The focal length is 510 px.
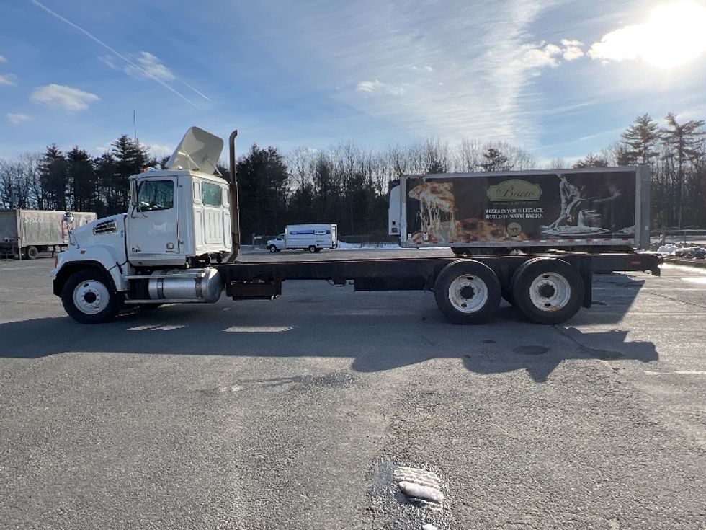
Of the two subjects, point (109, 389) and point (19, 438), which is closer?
point (19, 438)

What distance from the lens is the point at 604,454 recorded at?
154 inches

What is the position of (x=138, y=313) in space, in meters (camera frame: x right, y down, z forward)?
(-4.80, 1.08, 11.34)

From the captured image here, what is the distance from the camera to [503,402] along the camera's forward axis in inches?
200

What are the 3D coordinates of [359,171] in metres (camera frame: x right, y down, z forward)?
(0.94, -12.93, 69.88)

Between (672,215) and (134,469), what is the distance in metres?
69.0

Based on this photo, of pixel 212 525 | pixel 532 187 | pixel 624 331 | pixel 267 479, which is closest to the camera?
pixel 212 525

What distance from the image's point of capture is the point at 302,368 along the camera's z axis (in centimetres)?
654

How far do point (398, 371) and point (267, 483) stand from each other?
9.71 ft

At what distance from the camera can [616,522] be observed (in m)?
3.04

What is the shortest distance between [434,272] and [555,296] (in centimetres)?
226

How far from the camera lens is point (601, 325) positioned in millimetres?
9047

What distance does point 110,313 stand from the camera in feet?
33.1

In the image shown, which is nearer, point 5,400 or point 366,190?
point 5,400

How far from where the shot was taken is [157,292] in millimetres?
9992

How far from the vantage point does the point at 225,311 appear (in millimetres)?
11602

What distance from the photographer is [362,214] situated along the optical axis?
6562cm

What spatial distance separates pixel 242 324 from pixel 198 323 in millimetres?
966

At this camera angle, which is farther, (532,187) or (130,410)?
(532,187)

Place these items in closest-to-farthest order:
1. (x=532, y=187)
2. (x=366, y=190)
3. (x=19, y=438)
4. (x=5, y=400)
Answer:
1. (x=19, y=438)
2. (x=5, y=400)
3. (x=532, y=187)
4. (x=366, y=190)

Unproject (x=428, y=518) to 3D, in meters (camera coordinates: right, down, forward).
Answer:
(0.46, 1.55, 3.11)

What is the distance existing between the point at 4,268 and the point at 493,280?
28.6 m

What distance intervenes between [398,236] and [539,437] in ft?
51.1
